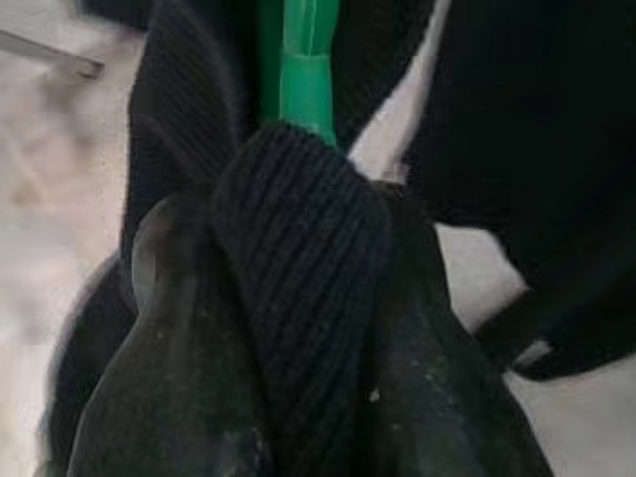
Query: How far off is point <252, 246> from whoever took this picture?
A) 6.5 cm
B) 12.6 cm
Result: A)
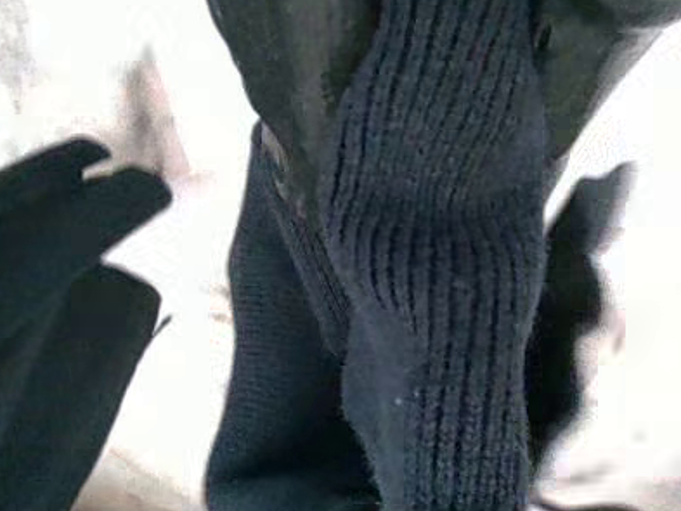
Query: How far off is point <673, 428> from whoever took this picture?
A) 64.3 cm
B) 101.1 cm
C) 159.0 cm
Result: B)
